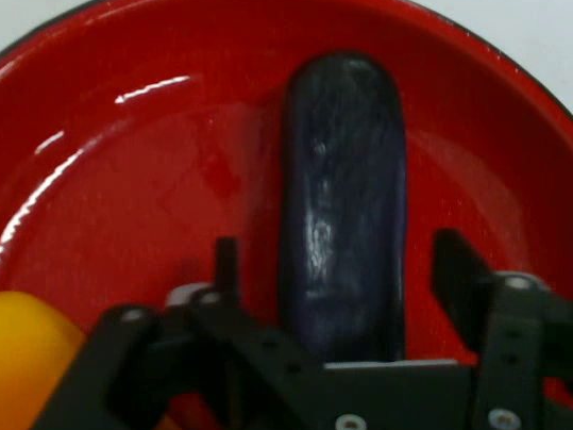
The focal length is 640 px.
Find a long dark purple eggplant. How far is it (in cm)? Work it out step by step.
Pixel: (342, 211)
Edges: (280, 206), (406, 208)
Apparent size = √((406 - 280)² + (208 - 206)²) = 126 px
Real size ≈ 3.6 cm
Distance from the camera = focal length · real size / apparent size = 640 · 3.6 / 126 = 18.3 cm
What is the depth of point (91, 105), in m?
0.217
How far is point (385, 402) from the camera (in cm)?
10.5
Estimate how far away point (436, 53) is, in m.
0.208
